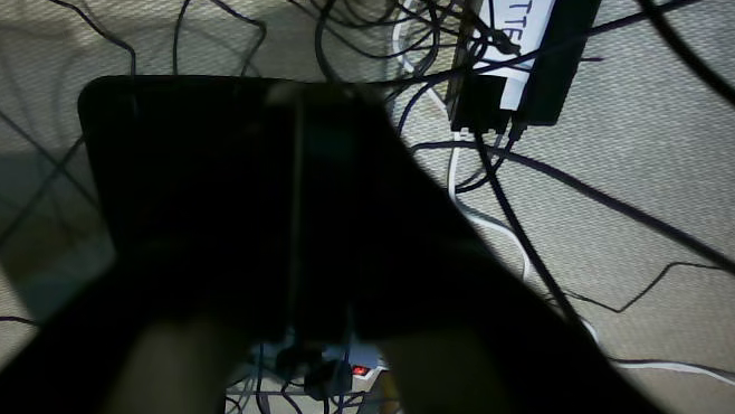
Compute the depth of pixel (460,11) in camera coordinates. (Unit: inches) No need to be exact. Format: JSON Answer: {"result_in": 23}
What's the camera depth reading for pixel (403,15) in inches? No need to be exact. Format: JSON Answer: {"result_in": 23}
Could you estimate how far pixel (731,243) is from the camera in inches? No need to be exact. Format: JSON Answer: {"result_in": 33}
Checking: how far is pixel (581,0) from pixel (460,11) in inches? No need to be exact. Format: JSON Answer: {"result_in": 5}
